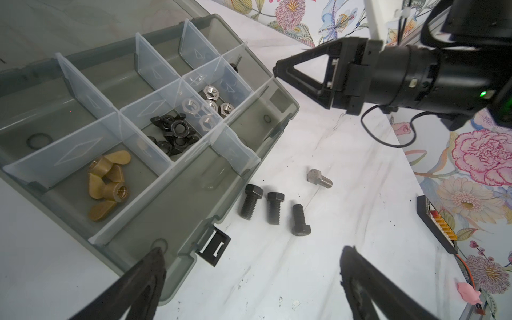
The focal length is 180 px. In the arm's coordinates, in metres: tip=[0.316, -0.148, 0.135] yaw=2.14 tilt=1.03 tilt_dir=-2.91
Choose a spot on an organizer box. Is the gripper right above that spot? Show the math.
Organizer box: pixel (180, 216)
Where the gripper would land: (204, 257)
Error right in the picture ≈ -0.021 m
Error up in the picture ≈ 0.038 m
Picture right, in the arm's axes = (cos(yaw), sin(yaw)) = (cos(2.14), sin(2.14)) = (-0.539, 0.842)
Picture up, in the arm's axes = (-sin(yaw), cos(yaw)) = (-0.842, -0.539)
Move = error right × picture right + error up × picture up = -0.021 × (-0.539, 0.842) + 0.038 × (-0.842, -0.539) = (-0.021, -0.038) m
Target = tip + move = (0.316, -0.148) + (-0.021, -0.038) = (0.295, -0.186) m
Length of the move = √((-0.021)² + (-0.038)²) = 0.043 m
Lined up (within 0.02 m)? 0.043 ≥ 0.02, so no
